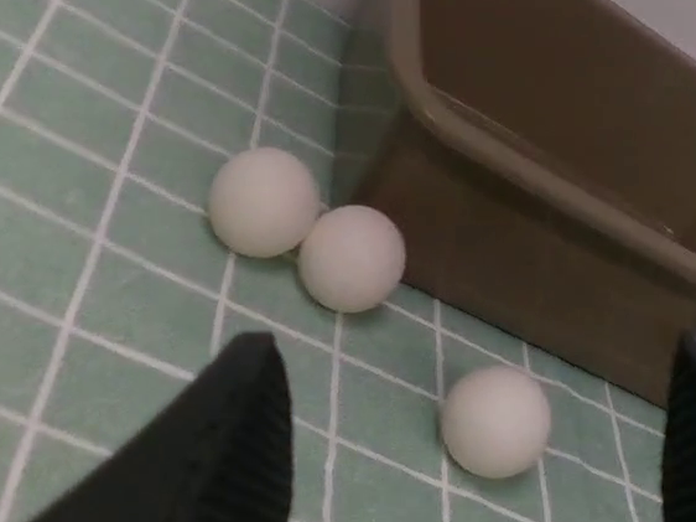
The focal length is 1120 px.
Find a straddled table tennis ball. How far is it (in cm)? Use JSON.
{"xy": [265, 189], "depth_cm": 40.1}
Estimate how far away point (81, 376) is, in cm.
33.2
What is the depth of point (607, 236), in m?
0.432
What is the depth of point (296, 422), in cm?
37.4
